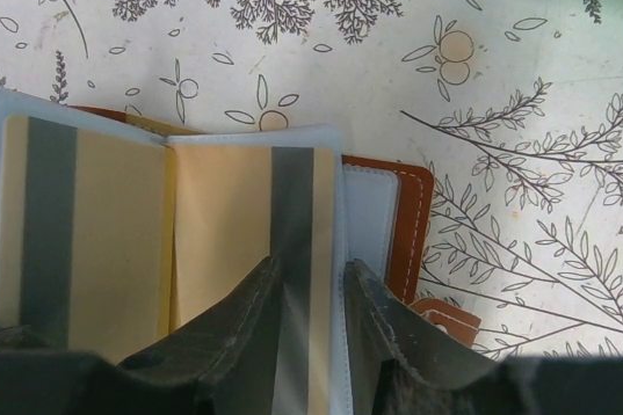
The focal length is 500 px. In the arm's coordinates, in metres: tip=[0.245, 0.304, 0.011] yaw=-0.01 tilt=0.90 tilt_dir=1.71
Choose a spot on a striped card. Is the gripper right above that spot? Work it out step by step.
Striped card: at (86, 181)
Spot straight below the gripper: (312, 270)
Offset right in the image ≈ -0.048 m
Offset up in the image ≈ 0.026 m
Image right, in the arm's axes = (cos(yaw), sin(yaw)) = (cos(-0.01), sin(-0.01)) = (1.000, -0.010)
Image up, in the arm's axes = (-sin(yaw), cos(yaw)) = (0.010, 1.000)
Move = offset right · image right + offset up · image up = -0.048 · (1.000, -0.010) + 0.026 · (0.010, 1.000) = (-0.048, 0.026) m
New position = tip + move = (0.245, 0.304) + (-0.048, 0.026) = (0.197, 0.330) m
Length of the move = √((-0.048)² + 0.026²) = 0.055 m
Lined up (within 0.02 m)? 0.055 ≥ 0.02, so no
